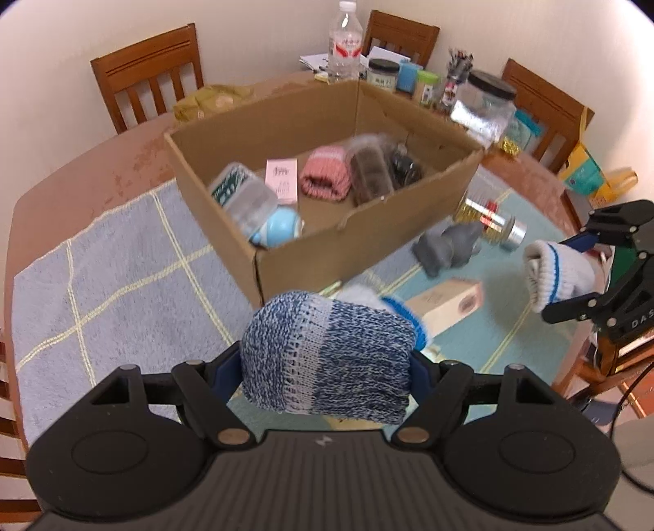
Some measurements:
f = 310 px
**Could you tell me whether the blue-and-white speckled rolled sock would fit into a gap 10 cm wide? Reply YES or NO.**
YES

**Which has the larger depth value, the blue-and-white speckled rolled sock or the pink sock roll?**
the pink sock roll

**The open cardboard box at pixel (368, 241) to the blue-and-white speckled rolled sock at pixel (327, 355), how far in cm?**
~14.9 cm

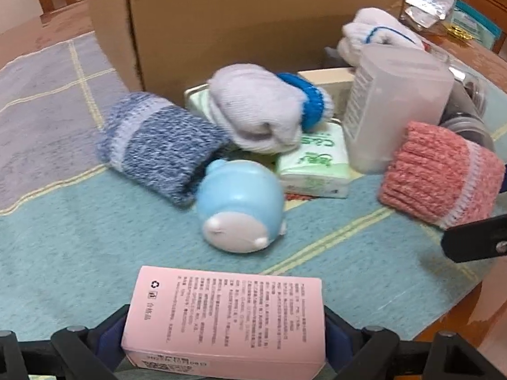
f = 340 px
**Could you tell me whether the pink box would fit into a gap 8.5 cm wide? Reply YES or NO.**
YES

